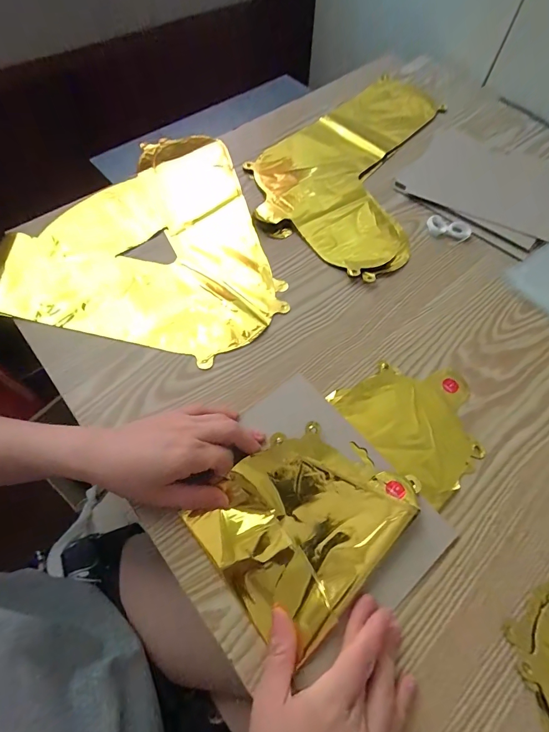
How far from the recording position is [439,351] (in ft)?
1.249

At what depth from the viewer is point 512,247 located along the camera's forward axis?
1.502 ft

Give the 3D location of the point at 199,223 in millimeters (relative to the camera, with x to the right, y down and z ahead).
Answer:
(-95, -182, 460)

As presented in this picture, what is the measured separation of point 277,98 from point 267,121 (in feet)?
0.609

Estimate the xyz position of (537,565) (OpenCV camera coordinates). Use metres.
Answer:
(0.210, 0.159, 0.287)

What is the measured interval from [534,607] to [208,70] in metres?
0.789

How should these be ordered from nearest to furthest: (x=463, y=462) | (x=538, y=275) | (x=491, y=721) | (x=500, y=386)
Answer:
1. (x=491, y=721)
2. (x=463, y=462)
3. (x=500, y=386)
4. (x=538, y=275)

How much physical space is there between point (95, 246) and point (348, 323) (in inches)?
12.23

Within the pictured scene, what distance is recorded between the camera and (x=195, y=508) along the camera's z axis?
289 mm

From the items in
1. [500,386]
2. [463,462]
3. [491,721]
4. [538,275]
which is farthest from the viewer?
[538,275]

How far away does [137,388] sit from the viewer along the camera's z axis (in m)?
0.348

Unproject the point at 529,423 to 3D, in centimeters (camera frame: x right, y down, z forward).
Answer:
(24.5, 5.5, 34.6)

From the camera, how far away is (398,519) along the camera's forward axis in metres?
0.285

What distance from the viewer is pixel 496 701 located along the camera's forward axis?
24.7 centimetres

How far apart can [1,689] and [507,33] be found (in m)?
0.988

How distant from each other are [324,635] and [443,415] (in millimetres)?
212

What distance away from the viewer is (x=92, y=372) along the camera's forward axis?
1.162 feet

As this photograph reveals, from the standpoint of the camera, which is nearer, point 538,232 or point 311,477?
point 311,477

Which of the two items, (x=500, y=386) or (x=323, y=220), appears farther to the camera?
(x=323, y=220)

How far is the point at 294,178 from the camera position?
0.499 metres

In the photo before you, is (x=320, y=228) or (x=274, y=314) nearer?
(x=274, y=314)

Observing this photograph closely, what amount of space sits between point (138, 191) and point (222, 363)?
27.3cm

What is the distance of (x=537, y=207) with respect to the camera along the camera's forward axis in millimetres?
490
